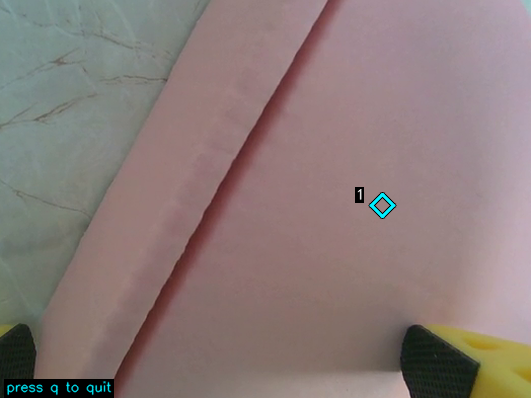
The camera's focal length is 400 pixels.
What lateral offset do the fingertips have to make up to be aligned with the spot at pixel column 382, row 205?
1.5 inches right

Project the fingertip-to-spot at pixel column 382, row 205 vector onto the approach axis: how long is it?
0.6 inches

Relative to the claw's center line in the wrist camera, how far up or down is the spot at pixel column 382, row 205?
1.1 inches up

